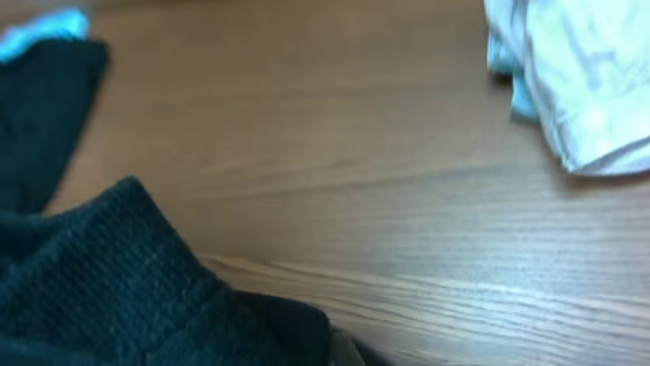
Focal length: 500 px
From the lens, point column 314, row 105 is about 59.2 cm away.
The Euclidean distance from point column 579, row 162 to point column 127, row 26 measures 67.0 cm.
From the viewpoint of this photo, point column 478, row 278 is 46.6 cm away.
